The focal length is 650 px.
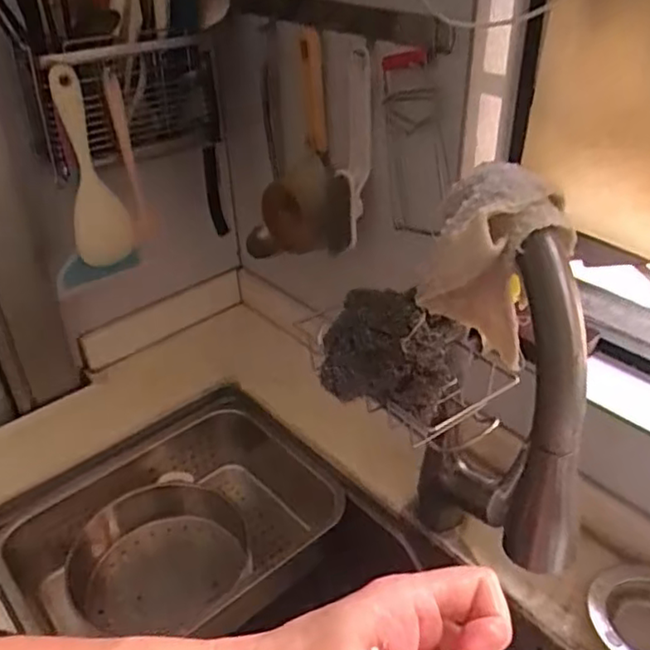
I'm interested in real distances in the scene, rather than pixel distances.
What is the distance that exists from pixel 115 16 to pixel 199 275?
397 millimetres

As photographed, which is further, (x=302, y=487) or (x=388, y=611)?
(x=302, y=487)

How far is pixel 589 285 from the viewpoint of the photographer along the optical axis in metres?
0.82

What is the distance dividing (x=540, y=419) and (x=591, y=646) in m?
0.32

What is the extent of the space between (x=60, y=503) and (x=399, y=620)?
0.63 m

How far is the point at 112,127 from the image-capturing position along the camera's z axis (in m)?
0.71

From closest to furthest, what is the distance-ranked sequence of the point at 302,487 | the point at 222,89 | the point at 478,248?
the point at 478,248 → the point at 222,89 → the point at 302,487

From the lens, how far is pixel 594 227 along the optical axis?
588 mm

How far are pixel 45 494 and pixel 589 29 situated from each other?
29.55 inches

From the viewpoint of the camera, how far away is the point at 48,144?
70.9 cm

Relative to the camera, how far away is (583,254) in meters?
0.83

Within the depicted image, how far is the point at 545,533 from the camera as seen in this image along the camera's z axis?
403 millimetres

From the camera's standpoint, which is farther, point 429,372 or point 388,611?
point 429,372

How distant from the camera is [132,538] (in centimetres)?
84.0

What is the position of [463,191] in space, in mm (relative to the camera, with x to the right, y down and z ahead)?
(89, -86, 422)

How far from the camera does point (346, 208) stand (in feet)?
2.52

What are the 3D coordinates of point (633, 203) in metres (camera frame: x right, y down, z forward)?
(0.263, -0.104, 0.558)

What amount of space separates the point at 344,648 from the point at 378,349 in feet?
0.83

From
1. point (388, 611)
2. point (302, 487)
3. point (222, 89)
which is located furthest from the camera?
point (302, 487)

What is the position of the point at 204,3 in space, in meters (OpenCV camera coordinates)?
(-0.156, -0.415, 0.845)

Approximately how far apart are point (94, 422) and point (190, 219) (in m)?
0.30

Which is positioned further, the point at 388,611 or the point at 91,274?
the point at 91,274

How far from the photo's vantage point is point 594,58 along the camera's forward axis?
55.5 centimetres
